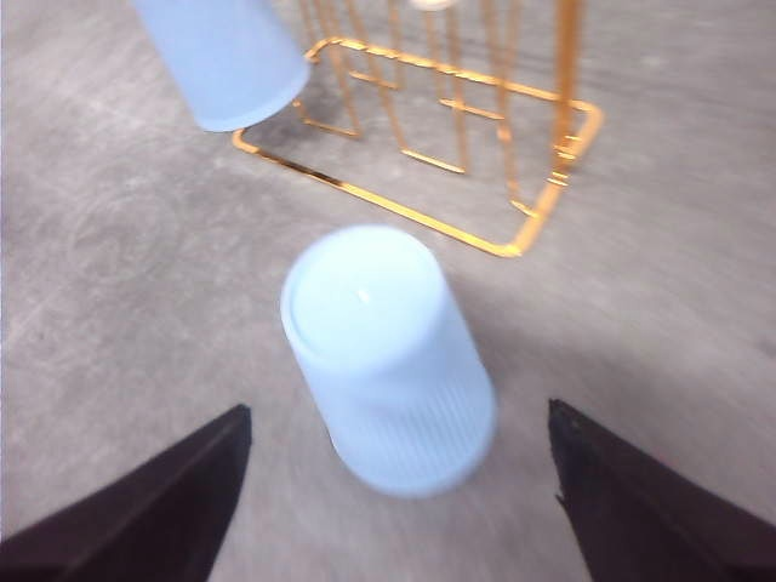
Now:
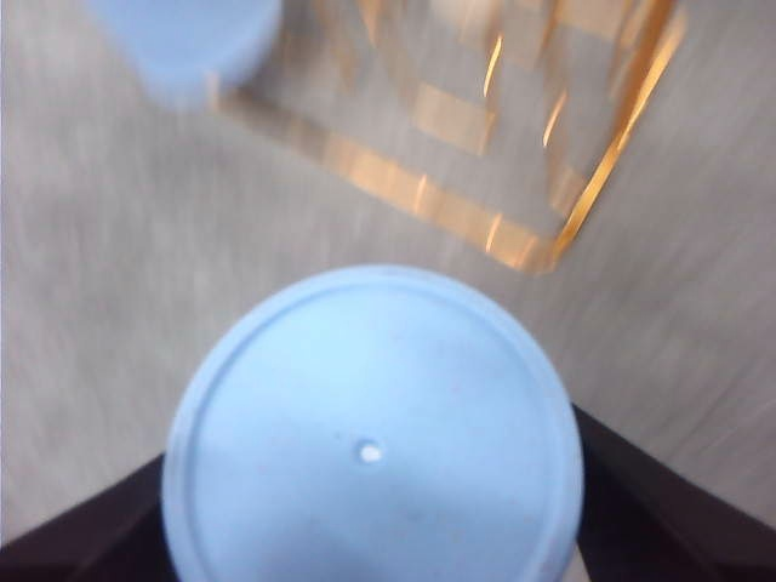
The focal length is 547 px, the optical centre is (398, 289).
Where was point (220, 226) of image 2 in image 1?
[241, 237]
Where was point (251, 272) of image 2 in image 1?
[264, 270]
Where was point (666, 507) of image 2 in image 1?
on the gripper
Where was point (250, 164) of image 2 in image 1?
[271, 193]
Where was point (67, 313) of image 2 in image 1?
[101, 306]
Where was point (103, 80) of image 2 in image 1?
[158, 140]
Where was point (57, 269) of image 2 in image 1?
[98, 273]
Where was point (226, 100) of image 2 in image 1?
[256, 150]
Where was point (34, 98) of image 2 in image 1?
[99, 153]
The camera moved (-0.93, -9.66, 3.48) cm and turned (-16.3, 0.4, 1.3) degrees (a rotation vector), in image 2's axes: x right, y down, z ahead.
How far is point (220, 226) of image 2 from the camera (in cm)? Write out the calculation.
Match in image 1: (241, 237)
Lens distortion: small
Without the rotation = (241, 237) rotated by (16.3, -0.4, -1.3) degrees = (222, 75)
Shift in y = 75 - 226 = -151 px
Pixels from centre = 75 - 289 = -214 px
Depth = (focal length * move down - pixels from centre * move ahead) / shift = (547 * (-9.66) - (-214) * 3.48) / (-151) = (-5284.02 - (-744.72)) / (-151) = -4539.3 / (-151) = 30.1 cm
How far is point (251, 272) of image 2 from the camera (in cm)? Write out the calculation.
Match in image 1: (264, 270)
Lens distortion: small
Without the rotation = (264, 270) rotated by (16.3, -0.4, -1.3) degrees = (251, 111)
Shift in y = 111 - 272 = -161 px
Pixels from centre = 111 - 289 = -178 px
Depth = (focal length * move down - pixels from centre * move ahead) / shift = (547 * (-9.66) - (-178) * 3.48) / (-161) = (-5284.02 - (-619.44)) / (-161) = -4664.58 / (-161) = 29.0 cm
